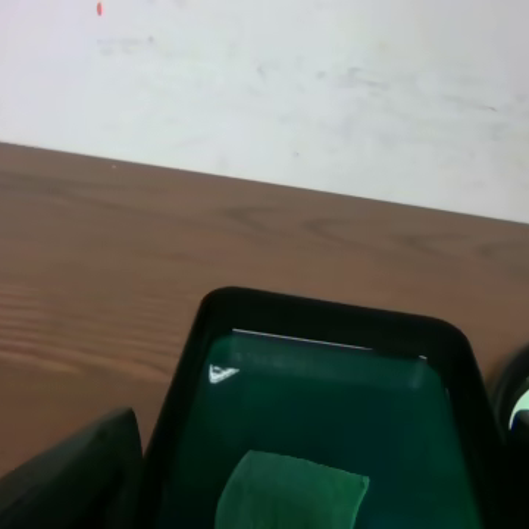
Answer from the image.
Along the gripper's pointing direction, would the soft green sponge at (x=285, y=492) lie beyond a 130 millimeters advance?

No

How far left or right should I steer the arm to line up with the soft green sponge at (x=285, y=492)? I need it in mm.

18 millimeters left

Is the soft green sponge at (x=285, y=492) higher or lower than the gripper's aim point in the wrist camera, and by what distance? I need it in mm.

123 millimeters down

